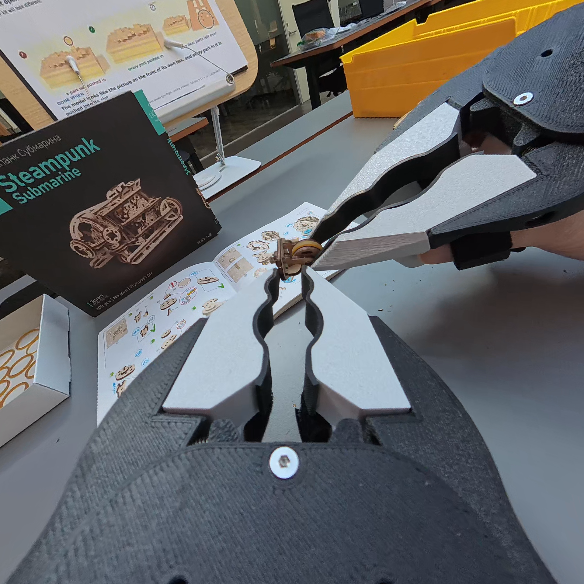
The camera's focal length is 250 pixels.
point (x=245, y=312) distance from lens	0.10 m
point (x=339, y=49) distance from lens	1.93 m
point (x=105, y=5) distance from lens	0.32 m
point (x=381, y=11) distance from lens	2.84 m
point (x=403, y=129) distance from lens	0.14 m
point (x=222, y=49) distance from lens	0.38 m
